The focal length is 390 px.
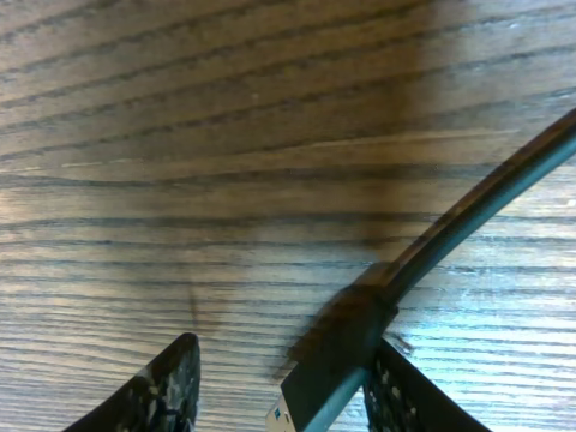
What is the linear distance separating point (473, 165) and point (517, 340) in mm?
45

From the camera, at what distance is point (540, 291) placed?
0.08 metres

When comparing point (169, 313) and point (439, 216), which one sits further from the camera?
point (169, 313)

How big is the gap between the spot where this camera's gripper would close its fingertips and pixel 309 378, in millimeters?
9

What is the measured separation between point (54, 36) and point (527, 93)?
8.0 cm

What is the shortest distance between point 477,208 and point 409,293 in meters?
0.02

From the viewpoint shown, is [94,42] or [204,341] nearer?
[94,42]

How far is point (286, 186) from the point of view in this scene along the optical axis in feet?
0.25

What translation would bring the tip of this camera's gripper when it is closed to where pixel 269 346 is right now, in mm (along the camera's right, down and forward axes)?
(-3, -1, 5)

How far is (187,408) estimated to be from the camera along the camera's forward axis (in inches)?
3.34

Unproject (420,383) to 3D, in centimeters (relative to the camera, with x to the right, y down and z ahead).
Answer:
(2.3, 2.9, 6.8)

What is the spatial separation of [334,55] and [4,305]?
111 millimetres

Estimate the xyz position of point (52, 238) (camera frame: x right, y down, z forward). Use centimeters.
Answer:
(-5.6, 0.5, 9.2)

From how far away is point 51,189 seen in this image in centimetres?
8.5

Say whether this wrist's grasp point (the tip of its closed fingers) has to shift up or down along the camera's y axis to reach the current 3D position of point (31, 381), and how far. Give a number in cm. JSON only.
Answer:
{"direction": "down", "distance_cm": 2.0}

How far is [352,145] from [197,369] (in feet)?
0.21

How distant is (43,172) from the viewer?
83 millimetres

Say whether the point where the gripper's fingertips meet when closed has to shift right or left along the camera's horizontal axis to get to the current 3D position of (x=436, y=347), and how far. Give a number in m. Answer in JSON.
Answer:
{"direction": "right", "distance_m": 0.036}

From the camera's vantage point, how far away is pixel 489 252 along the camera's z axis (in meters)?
0.08

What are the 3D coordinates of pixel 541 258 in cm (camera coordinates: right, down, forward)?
(4.9, 0.8, 7.5)

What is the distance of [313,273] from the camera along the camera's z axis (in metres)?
0.09

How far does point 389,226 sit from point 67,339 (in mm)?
97

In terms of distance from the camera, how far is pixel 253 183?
7.6cm

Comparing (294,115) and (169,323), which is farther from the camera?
(169,323)

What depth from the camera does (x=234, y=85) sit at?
0.07 meters
